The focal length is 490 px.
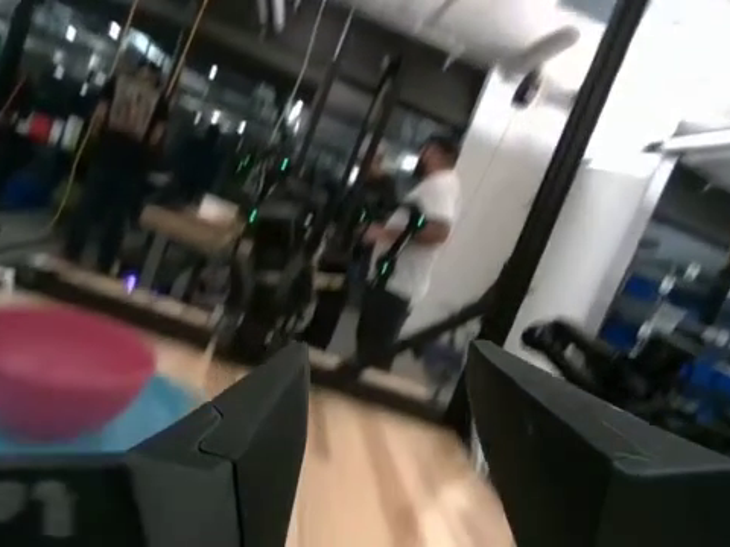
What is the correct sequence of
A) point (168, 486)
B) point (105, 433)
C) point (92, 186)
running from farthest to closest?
point (92, 186)
point (105, 433)
point (168, 486)

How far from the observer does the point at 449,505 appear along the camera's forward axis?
61.5 cm

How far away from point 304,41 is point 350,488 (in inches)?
170.75

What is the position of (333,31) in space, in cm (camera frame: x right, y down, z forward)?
(-27.3, -210.0, 425.9)

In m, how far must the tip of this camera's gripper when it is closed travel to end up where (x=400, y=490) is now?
0.554

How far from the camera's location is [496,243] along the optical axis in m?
3.918

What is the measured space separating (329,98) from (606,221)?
2485mm

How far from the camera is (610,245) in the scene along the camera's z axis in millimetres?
3916

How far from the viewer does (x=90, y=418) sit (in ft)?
1.283

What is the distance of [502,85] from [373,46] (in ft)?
3.827

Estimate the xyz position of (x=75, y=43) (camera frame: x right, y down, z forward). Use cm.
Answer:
(-240.3, -191.1, 398.4)

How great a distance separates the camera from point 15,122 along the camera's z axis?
12.764 ft

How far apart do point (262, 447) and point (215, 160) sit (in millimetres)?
4362

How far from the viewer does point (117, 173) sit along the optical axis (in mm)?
3651

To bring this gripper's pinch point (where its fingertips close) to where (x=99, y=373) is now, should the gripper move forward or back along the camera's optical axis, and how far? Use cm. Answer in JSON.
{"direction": "forward", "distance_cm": 35.9}

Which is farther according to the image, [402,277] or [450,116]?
[450,116]

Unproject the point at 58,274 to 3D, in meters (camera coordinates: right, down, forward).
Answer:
(-0.483, 0.001, 0.755)

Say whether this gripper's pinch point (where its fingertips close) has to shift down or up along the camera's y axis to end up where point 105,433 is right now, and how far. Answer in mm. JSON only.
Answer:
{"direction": "down", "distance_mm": 130}

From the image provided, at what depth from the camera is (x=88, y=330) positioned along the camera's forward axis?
47.9 cm

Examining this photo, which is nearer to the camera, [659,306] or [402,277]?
[402,277]

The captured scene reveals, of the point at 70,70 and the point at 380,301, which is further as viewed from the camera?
the point at 70,70

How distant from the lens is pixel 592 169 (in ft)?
13.071

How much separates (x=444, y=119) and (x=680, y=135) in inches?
68.37

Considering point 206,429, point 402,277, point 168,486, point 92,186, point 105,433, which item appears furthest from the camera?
point 92,186

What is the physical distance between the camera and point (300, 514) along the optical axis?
481 millimetres

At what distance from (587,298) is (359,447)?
3.694 m

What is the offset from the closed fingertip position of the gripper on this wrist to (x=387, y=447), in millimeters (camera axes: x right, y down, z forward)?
(25, 233, 603)
